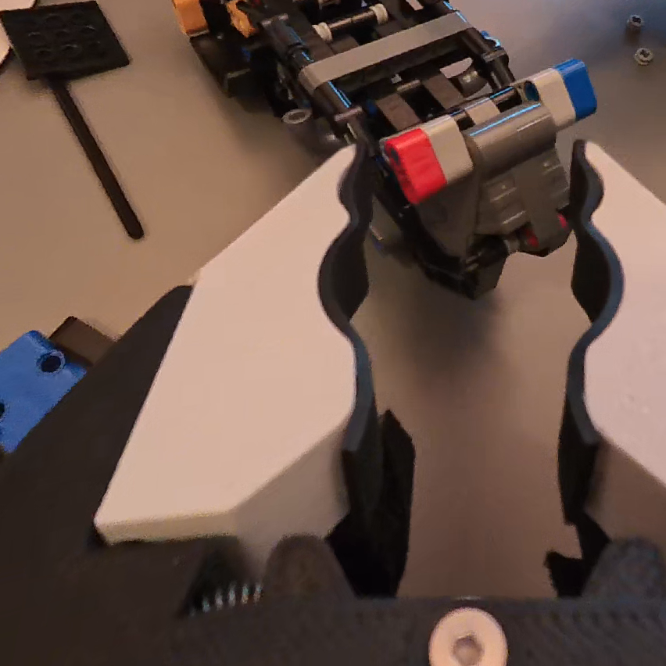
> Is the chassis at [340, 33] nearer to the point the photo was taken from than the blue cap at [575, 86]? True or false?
false
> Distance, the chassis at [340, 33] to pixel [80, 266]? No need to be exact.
about 0.11 metres
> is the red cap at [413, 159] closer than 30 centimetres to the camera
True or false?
true
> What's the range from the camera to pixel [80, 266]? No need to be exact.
about 0.21 metres
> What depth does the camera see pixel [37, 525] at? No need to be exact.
about 0.07 metres
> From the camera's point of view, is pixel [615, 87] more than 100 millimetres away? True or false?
true
